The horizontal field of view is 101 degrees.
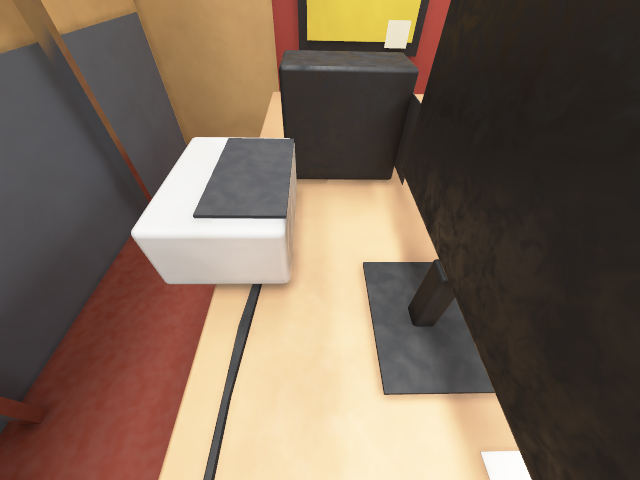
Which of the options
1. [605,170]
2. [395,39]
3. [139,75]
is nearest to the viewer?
[605,170]

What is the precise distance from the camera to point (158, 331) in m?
1.434

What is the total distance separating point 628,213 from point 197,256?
2.338 feet

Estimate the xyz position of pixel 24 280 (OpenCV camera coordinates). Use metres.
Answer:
(-1.364, 0.187, 1.210)

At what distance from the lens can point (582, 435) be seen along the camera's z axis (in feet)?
0.835

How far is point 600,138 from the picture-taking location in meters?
0.239

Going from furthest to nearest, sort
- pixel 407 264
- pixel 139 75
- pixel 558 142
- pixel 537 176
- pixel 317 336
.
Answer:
pixel 139 75 → pixel 407 264 → pixel 317 336 → pixel 537 176 → pixel 558 142

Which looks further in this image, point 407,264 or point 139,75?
point 139,75

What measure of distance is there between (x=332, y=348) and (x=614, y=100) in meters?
0.610

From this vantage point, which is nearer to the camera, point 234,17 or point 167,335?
point 167,335

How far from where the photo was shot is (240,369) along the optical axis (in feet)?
1.984

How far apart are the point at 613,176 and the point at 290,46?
2.588m

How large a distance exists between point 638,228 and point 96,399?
179.3 centimetres

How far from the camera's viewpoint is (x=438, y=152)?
54.6cm

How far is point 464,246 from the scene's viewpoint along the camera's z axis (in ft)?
1.483

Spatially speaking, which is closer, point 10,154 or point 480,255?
point 480,255

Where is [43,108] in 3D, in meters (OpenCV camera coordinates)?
(-1.366, -0.649, 1.295)

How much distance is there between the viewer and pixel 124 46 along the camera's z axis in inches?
72.93

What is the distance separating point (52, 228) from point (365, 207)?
1579 millimetres

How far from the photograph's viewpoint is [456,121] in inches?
18.80

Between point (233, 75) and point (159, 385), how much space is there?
245.4 cm

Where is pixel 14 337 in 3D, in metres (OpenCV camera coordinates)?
(-1.363, 0.435, 1.169)

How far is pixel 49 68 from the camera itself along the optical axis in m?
1.324
